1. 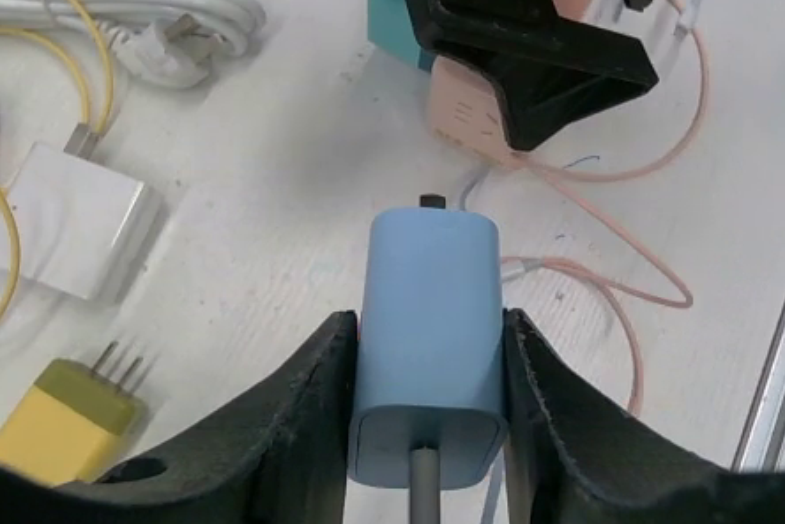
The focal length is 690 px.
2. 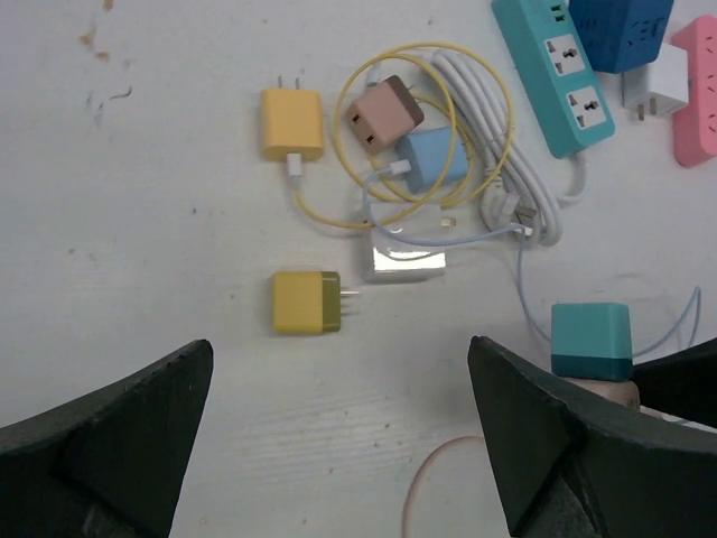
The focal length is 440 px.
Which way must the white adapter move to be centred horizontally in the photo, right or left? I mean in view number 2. Left
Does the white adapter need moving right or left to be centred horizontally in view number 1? Right
